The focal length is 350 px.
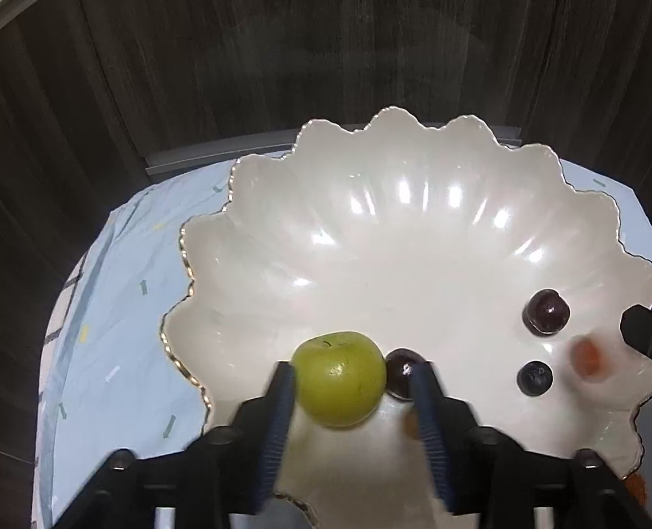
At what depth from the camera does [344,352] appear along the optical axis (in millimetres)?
153

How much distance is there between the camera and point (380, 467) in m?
0.154

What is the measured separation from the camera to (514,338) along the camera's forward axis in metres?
0.195

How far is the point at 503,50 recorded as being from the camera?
1.132ft

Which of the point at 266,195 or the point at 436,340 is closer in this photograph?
the point at 436,340

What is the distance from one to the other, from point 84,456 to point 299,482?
0.159 metres

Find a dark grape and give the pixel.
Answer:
[403,370]

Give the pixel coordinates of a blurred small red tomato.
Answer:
(584,358)

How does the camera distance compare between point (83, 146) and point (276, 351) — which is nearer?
point (276, 351)

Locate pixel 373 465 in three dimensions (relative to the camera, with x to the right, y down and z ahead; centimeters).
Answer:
(2.3, 10.2, 15.5)

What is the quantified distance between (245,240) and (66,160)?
18.49 inches

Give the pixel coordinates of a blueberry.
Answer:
[535,378]

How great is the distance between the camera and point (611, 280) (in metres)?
0.170

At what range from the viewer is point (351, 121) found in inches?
17.49

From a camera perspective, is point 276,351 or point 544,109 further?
point 544,109

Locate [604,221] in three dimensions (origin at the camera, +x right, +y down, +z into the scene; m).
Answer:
(0.188, -0.033, 0.181)

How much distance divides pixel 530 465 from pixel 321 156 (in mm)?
228

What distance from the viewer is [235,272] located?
0.201 m

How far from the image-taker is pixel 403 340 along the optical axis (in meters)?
0.203

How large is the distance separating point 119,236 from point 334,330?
0.717 feet

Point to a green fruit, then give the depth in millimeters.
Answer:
[338,380], 148 millimeters
